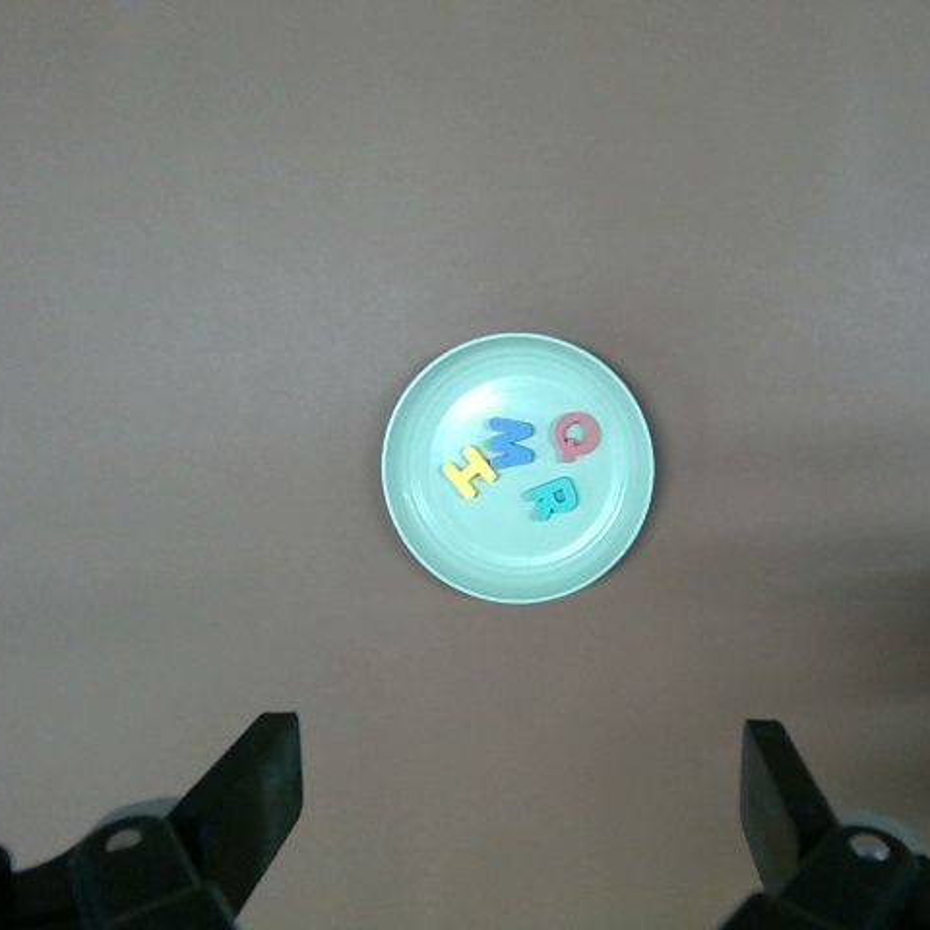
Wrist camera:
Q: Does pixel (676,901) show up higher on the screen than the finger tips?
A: no
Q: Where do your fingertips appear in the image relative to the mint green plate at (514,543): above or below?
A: below
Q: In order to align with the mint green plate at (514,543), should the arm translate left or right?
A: left
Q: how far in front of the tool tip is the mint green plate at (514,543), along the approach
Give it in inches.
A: 16.1in
